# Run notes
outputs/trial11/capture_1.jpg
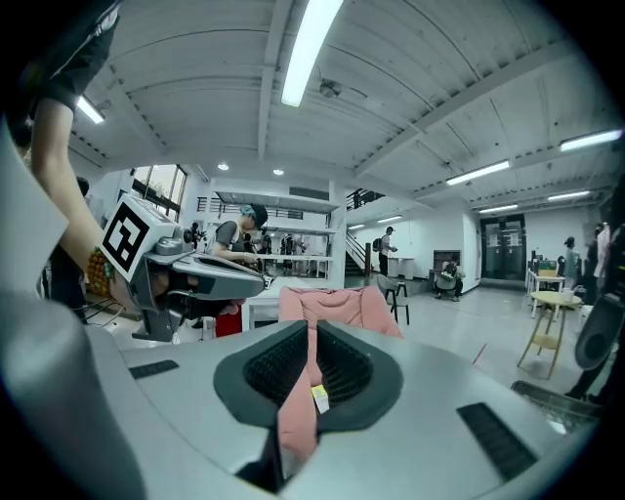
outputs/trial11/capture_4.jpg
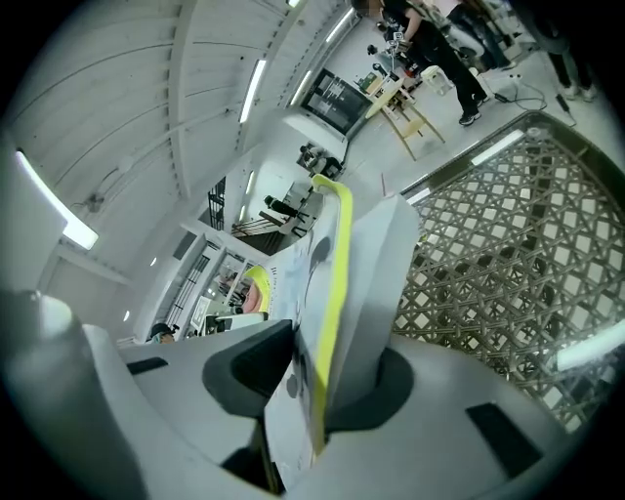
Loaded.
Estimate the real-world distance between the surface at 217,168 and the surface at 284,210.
The surface at 284,210 lies at a distance from the surface at 217,168 of about 2.55 m.
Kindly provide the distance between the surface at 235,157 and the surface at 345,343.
From the surface at 235,157 to the surface at 345,343 it is 4.63 m.
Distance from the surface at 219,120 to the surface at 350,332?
Taking depth into account, the surface at 350,332 and the surface at 219,120 are 3.62 m apart.
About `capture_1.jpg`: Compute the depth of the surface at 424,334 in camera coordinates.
Measured from the camera, the surface at 424,334 is 1.58 m away.
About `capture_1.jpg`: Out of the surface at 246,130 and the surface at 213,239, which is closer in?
Of the surface at 246,130 and the surface at 213,239, the one in front from the camera's view is the surface at 213,239.
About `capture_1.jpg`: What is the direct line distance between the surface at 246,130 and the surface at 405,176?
Measured in 3D, the distance from the surface at 246,130 to the surface at 405,176 is 3.34 m.
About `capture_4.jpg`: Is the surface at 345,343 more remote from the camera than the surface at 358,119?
No.
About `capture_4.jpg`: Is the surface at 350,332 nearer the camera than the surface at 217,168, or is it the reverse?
Of the surface at 217,168 and the surface at 350,332, the one nearer the lens is the surface at 350,332.
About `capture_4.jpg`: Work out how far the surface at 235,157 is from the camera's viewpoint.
The camera depth at the surface at 235,157 is 3.40 m.
